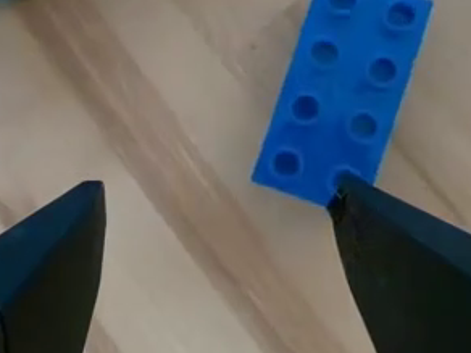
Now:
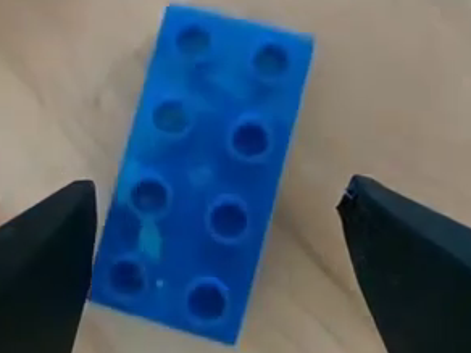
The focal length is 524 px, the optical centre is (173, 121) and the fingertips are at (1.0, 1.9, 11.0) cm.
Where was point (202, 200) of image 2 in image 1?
[344, 112]
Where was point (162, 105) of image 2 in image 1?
[318, 43]
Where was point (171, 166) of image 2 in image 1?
[323, 87]
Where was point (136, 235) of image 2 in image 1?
[295, 135]
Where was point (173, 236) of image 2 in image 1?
[322, 136]
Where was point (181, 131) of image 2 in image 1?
[331, 62]
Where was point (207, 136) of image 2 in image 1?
[350, 66]
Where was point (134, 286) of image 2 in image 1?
[292, 170]
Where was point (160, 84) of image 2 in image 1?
[316, 29]
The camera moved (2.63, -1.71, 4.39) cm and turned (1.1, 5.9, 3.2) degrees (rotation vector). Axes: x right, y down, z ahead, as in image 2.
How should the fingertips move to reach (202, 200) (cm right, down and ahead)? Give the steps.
In image 1: (344, 112)
Lens distortion: small
With the camera's turn undone = (344, 112) rotated by (-1.1, -5.9, -3.2) degrees = (286, 114)
Parallax in y = 114 - 200 = -86 px
Pixels from centre = 114 - 121 = -7 px
Depth = (focal length · move down - pixels from centre · move ahead) / parallax = (524 · (-1.71) - (-7) · 4.39) / (-86) = (-896.04 - (-30.73)) / (-86) = -865.31 / (-86) = 10.1 cm
Right of the camera = (x - centre x) · depth / focal length = (202 - 173) · 10.1 / 524 = 0.6 cm
Down from the camera = (y - centre y) · depth / focal length = (200 - 121) · 10.1 / 524 = 1.5 cm
From the fingertips = (right, down, depth) - fingertips = (0.6, 1.5, 10.1) - (1.0, 1.9, 11.0) = (-0.4, -0.4, -0.9) cm
Between the fingers? yes
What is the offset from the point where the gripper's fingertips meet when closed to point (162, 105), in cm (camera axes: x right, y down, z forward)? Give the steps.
In image 1: (318, 43)
Lens distortion: small
With the camera's turn undone = (318, 43) rotated by (-1.1, -5.9, -3.2) degrees = (257, 49)
Parallax in x = 257 - 162 = 95 px
Pixels from centre = 257 - 173 = 84 px
Depth = (focal length · move right - pixels from centre · move ahead) / parallax = (524 · 2.63 - 84 · 4.39) / 95 = (1378.12 - 368.76) / 95 = 1009.36 / 95 = 10.6 cm
Right of the camera = (x - centre x) · depth / focal length = (162 - 173) · 10.6 / 524 = -0.2 cm
Down from the camera = (y - centre y) · depth / focal length = (105 - 121) · 10.6 / 524 = -0.3 cm
From the fingertips = (right, down, depth) - fingertips = (-0.2, -0.3, 10.6) - (1.0, 1.9, 11.0) = (-1.2, -2.2, -0.4) cm
Between the fingers? no
